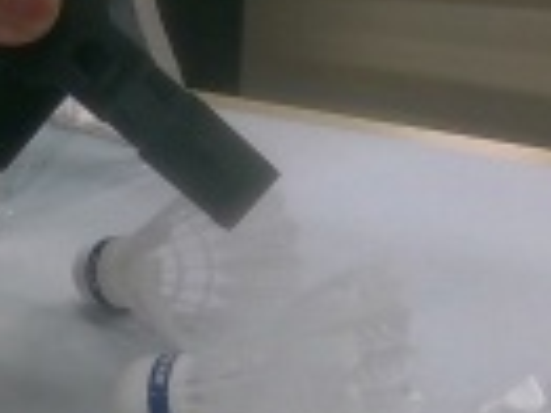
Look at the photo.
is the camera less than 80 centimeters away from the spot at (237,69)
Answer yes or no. No.
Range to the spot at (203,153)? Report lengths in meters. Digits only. 0.257
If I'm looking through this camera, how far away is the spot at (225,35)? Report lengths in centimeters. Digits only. 139.0
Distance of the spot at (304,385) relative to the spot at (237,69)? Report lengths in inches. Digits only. 49.7
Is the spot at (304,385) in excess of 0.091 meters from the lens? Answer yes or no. Yes.
